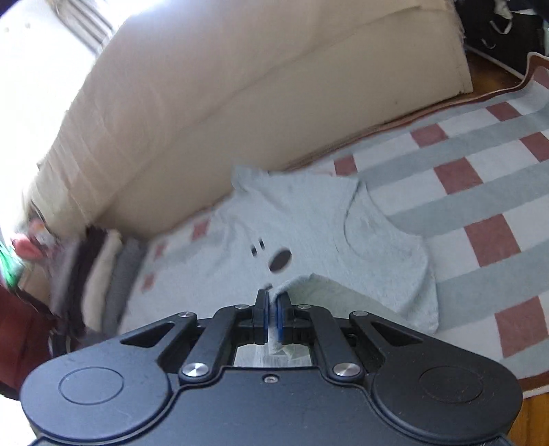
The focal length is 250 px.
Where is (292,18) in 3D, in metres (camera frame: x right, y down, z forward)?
(0.042, -0.400, 0.340)

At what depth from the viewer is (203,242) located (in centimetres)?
62.3

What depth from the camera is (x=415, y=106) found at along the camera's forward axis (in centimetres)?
45.3

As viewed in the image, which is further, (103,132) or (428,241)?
(103,132)

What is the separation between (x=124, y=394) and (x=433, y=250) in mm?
352

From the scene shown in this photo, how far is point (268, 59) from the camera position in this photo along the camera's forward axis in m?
0.410

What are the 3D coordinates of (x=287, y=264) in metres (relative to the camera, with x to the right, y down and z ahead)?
(0.030, 0.046, 0.412)

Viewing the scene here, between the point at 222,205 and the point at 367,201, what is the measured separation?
39.0cm

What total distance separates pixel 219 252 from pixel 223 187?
0.212 m

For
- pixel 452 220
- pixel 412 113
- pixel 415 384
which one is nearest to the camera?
pixel 415 384

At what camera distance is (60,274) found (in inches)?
22.79

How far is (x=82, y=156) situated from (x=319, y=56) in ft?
2.292

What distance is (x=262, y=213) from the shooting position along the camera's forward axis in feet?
1.740

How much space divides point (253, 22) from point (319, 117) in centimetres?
25.1

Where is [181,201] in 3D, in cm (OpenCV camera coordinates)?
(-25.9, -10.1, 71.7)

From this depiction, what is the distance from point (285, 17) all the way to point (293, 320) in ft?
1.636

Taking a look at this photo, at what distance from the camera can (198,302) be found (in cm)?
48.7

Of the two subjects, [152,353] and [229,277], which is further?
[229,277]

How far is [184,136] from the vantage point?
0.553 meters

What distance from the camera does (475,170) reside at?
30.2cm

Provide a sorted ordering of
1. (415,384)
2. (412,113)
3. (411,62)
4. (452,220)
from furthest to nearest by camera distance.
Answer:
(412,113) → (411,62) → (452,220) → (415,384)

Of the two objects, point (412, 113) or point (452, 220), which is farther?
point (412, 113)

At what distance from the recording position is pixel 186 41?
375 mm
